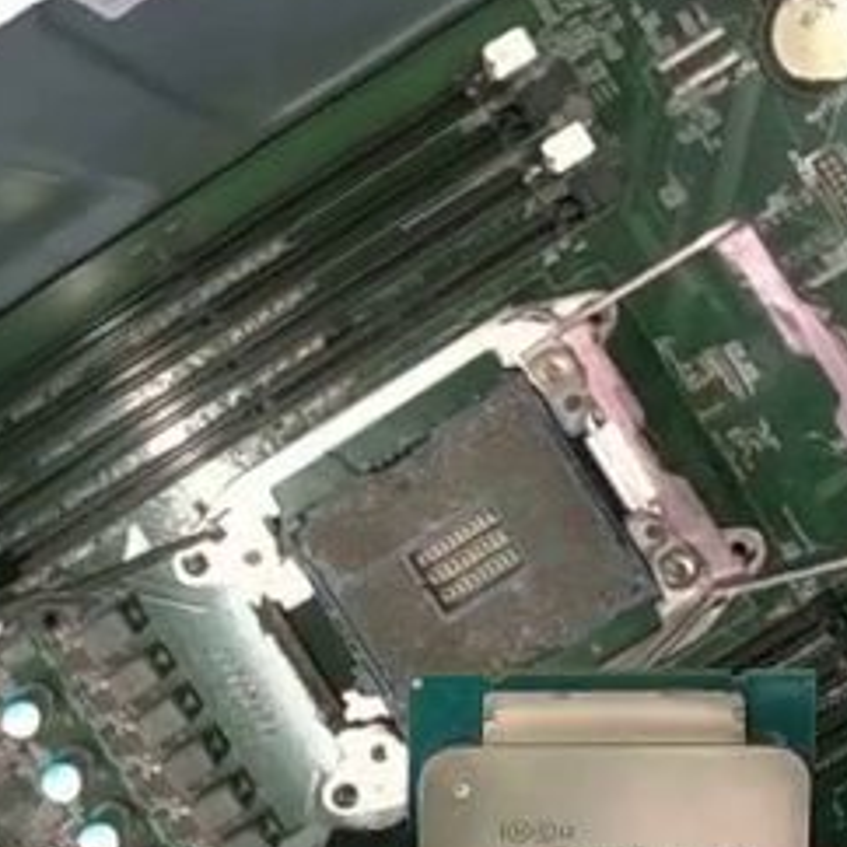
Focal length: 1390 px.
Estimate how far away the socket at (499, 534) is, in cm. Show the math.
True size ~ 5.9 cm
Edges: (348, 634), (594, 473)
Size in the image = sqrt((594 - 348)**2 + (634 - 473)**2) = 294 px
Depth = focal length * true size / size in the image = 1390 * 5.9 / 294 = 27.9 cm
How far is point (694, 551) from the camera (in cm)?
27.0
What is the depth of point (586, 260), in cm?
27.8
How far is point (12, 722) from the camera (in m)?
0.275
